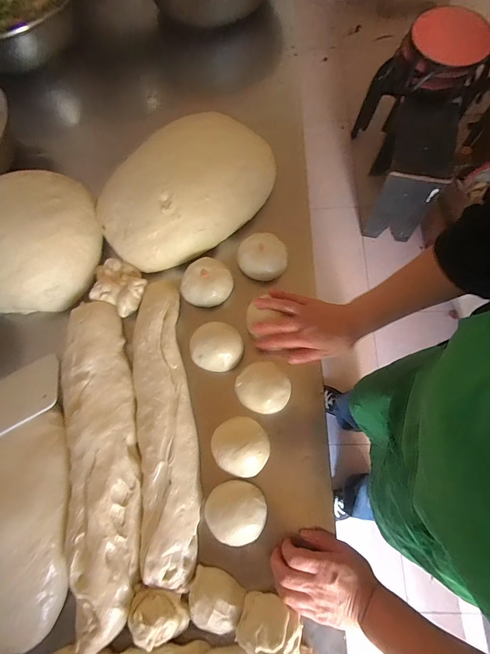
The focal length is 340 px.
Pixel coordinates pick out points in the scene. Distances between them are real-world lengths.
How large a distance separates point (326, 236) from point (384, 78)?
640 millimetres

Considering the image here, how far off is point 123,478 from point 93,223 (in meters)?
0.416

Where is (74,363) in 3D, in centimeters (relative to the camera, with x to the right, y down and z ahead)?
(-25.4, 5.5, 49.9)

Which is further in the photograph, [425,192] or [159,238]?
[425,192]

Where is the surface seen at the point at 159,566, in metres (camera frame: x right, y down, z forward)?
(-0.108, 0.303, 0.425)

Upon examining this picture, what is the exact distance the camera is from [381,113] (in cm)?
130.1

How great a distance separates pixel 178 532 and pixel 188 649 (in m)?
0.136

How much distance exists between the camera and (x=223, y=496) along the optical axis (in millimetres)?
447

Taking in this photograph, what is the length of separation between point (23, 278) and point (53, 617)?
45.9 centimetres

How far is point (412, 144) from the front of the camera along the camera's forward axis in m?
1.399

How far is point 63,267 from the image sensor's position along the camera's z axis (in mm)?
536

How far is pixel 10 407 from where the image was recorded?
1.599ft

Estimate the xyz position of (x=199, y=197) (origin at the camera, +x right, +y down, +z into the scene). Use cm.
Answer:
(-7.3, -20.6, 53.7)

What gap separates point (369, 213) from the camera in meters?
1.322

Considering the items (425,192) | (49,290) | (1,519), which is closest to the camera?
(1,519)

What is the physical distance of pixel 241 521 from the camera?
1.414ft

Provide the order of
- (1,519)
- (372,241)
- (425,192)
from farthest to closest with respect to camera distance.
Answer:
(372,241) → (425,192) → (1,519)

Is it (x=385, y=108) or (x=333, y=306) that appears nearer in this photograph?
(x=333, y=306)

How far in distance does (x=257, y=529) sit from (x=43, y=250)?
507 mm

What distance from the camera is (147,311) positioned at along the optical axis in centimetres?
53.2

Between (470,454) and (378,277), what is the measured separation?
1322 millimetres

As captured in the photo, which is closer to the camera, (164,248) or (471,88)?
(164,248)

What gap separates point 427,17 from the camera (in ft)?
3.664
